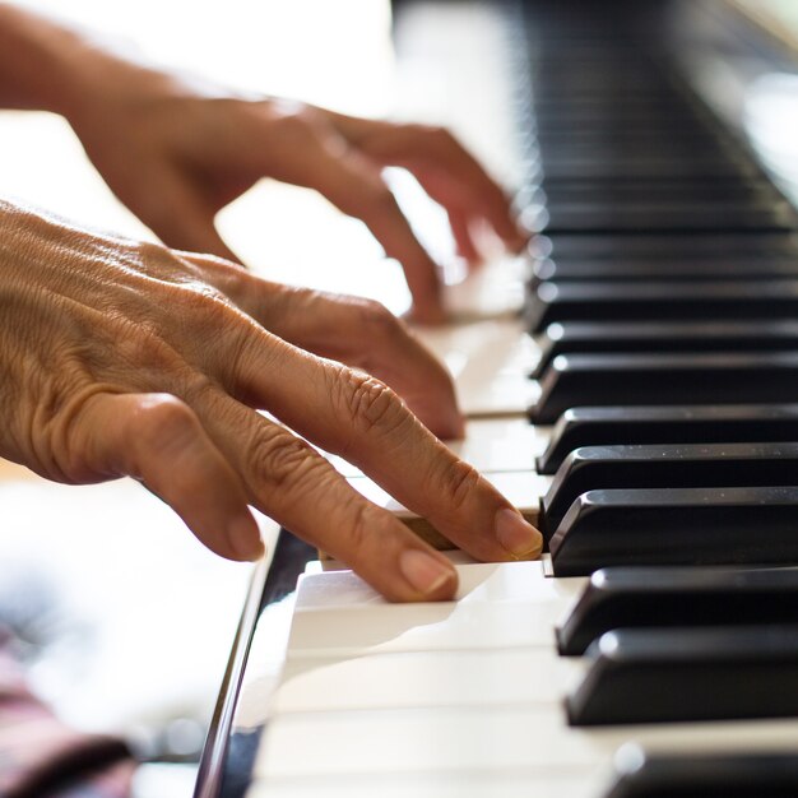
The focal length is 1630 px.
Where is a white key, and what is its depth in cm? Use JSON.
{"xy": [430, 625], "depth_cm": 27.9}
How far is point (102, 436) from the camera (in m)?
0.287
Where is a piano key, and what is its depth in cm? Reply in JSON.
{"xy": [423, 680], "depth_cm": 26.5}
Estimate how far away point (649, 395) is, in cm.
35.8
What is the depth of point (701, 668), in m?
0.250
